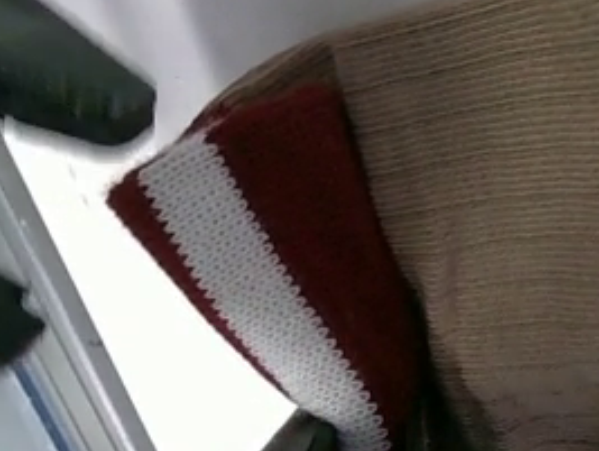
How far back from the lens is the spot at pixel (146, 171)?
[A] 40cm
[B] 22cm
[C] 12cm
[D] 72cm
C
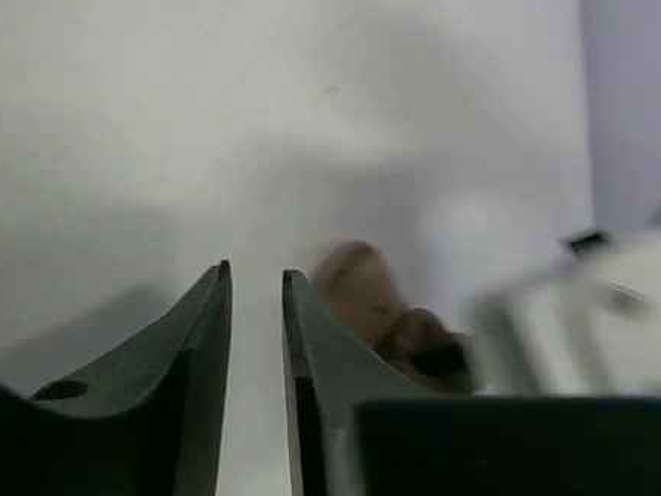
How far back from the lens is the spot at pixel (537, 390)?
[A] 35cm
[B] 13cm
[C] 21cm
B
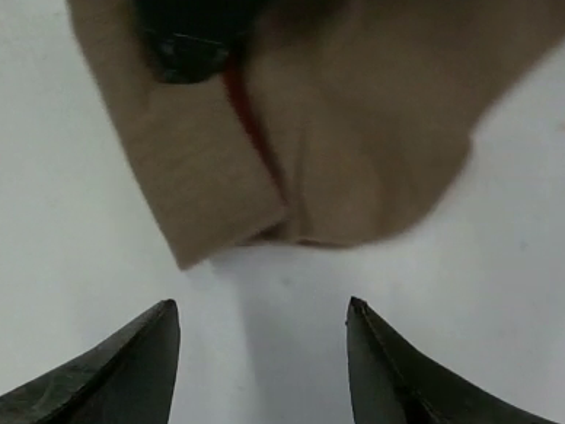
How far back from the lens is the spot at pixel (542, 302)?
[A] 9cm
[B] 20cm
B
